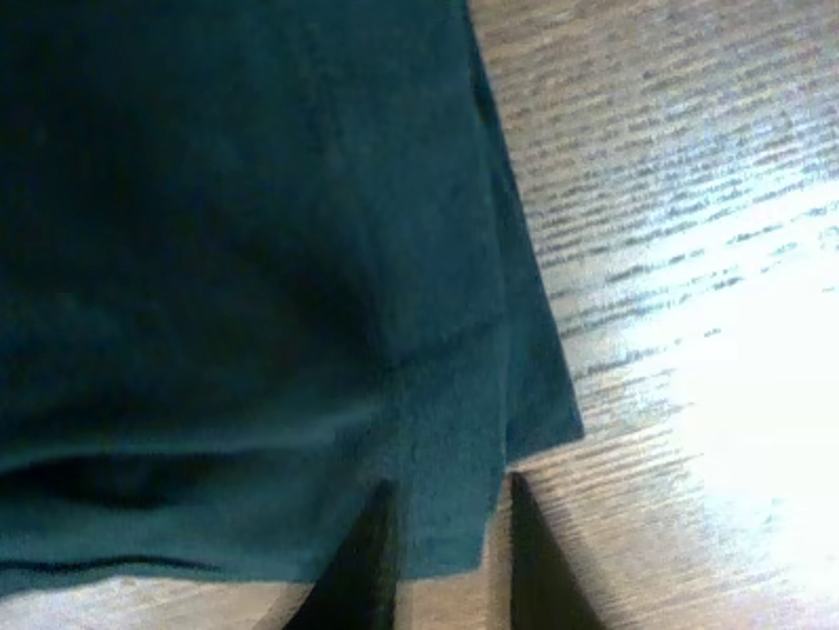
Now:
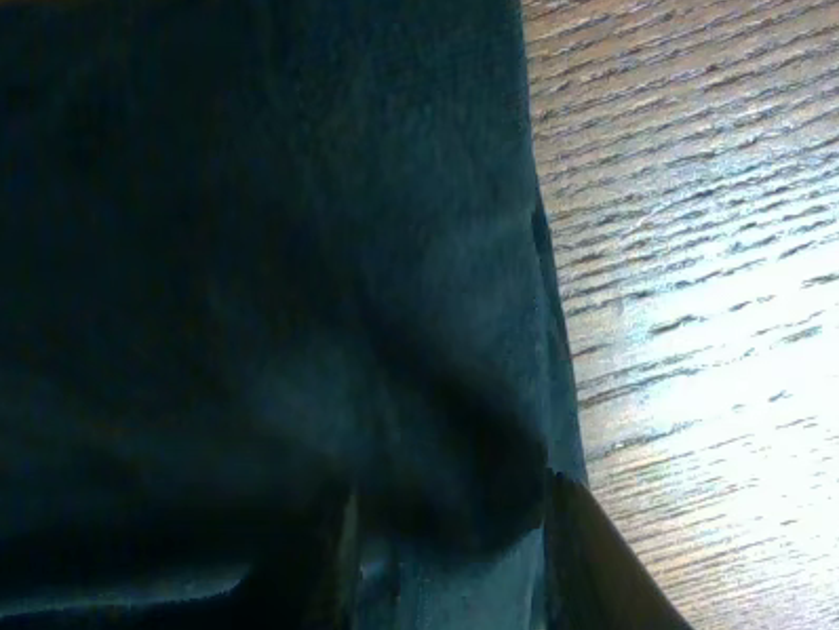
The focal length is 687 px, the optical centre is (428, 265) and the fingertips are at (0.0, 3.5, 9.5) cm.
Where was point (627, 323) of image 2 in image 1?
[588, 273]
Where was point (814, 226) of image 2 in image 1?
[732, 195]
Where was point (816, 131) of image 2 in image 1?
[730, 121]
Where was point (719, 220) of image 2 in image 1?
[658, 190]
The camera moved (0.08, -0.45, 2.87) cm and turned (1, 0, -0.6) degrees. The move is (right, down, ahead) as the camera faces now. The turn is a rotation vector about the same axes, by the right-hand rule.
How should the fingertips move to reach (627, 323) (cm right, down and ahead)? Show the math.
Match in image 1: (588, 273)
Lens distortion: small
Corrected for the turn = (588, 273) rotated by (-1, 0, 0.6) degrees = (588, 287)
Shift in x = 588 - 627 = -39 px
Pixels from centre = 588 - 428 = 160 px
Depth = (focal length × move right - pixels from centre × move ahead) / shift = (687 × 0.08 - 160 × 2.87) / (-39) = (54.96 - 459.2) / (-39) = -404.24 / (-39) = 10.4 cm
Right of the camera = (x - centre x) × depth / focal length = (627 - 428) × 10.4 / 687 = 3.0 cm
Down from the camera = (y - centre y) × depth / focal length = (323 - 265) × 10.4 / 687 = 0.9 cm
Offset = (right, down, depth) - fingertips = (3.0, 0.9, 10.4) - (0.0, 3.5, 9.5) = (3.0, -2.6, 0.9) cm
If I closed now, would that point be between the fingertips? no
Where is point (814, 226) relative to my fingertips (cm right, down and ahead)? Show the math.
Match in image 1: (732, 195)
Lens distortion: small
Corrected for the turn = (732, 195) rotated by (-1, 0, 0.6) degrees = (732, 210)
Shift in x = 732 - 814 = -82 px
Pixels from centre = 732 - 428 = 304 px
Depth = (focal length × move right - pixels from centre × move ahead) / shift = (687 × 0.08 - 304 × 2.87) / (-82) = (54.96 - 872.48) / (-82) = -817.52 / (-82) = 10.0 cm
Right of the camera = (x - centre x) × depth / focal length = (814 - 428) × 10.0 / 687 = 5.6 cm
Down from the camera = (y - centre y) × depth / focal length = (226 - 265) × 10.0 / 687 = -0.6 cm
Offset = (right, down, depth) - fingertips = (5.6, -0.6, 10.0) - (0.0, 3.5, 9.5) = (5.6, -4.1, 0.5) cm
If I closed now, would that point be between the fingertips? no
